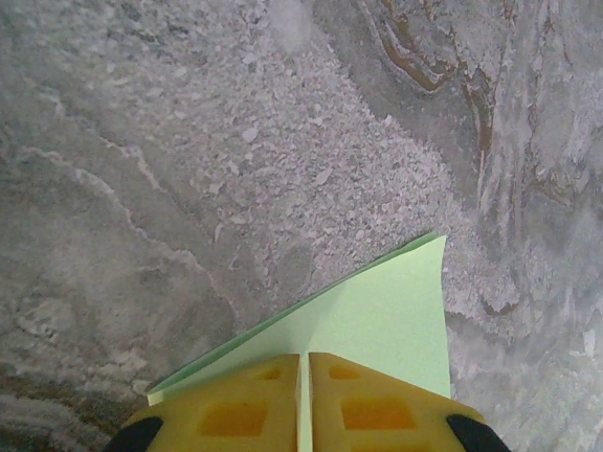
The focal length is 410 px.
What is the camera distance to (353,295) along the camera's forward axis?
110 millimetres

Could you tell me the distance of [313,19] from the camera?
0.306 ft

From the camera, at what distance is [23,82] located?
58 millimetres

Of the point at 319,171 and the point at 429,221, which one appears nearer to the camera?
the point at 319,171

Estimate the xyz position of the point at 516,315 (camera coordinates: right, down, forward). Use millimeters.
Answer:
(99, 41, 190)

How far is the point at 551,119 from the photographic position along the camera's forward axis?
20.0 centimetres

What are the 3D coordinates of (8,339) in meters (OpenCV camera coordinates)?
(-0.043, 0.017, 0.059)

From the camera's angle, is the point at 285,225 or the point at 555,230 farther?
the point at 555,230

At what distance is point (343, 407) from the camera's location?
6.9 cm

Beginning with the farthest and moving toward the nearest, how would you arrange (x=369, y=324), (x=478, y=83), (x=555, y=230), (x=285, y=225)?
(x=555, y=230)
(x=478, y=83)
(x=369, y=324)
(x=285, y=225)

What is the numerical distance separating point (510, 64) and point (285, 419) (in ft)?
0.54

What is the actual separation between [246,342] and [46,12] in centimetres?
6.8

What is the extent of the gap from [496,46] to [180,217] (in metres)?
0.14

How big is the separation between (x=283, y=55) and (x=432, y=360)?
0.361 feet

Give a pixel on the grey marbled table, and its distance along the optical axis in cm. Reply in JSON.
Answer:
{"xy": [165, 127], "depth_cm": 7.2}

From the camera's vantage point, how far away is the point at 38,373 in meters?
0.06

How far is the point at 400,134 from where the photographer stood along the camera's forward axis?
119 millimetres

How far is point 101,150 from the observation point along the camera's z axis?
0.214 feet
